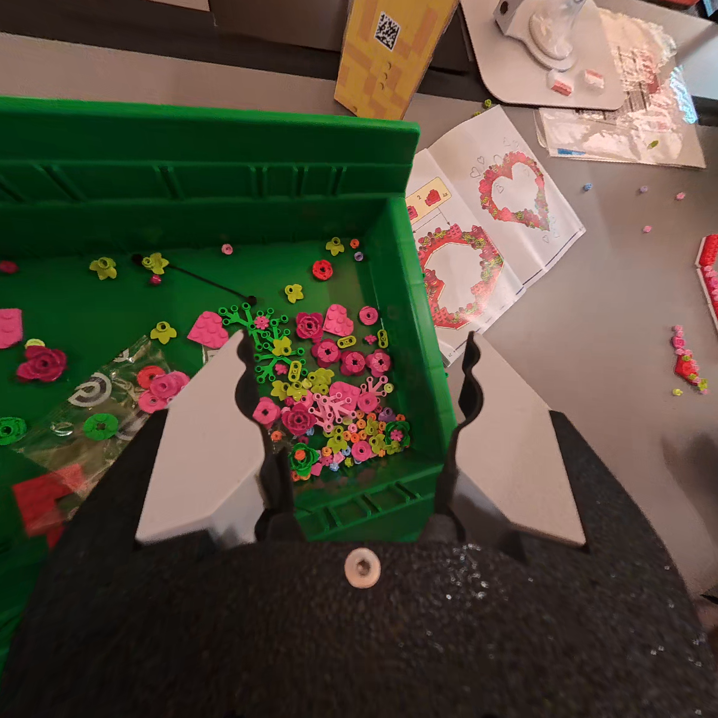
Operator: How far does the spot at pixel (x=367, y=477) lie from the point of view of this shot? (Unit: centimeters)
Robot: 20.6 cm
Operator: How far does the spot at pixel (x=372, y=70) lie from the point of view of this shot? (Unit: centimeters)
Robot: 23.5 cm
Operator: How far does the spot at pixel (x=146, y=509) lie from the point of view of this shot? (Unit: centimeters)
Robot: 6.2 cm
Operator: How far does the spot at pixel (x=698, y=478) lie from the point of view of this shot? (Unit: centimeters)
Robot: 34.8 cm
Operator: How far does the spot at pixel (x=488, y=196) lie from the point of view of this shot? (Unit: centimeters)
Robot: 30.0 cm
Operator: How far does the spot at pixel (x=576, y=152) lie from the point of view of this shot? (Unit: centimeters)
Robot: 35.6 cm
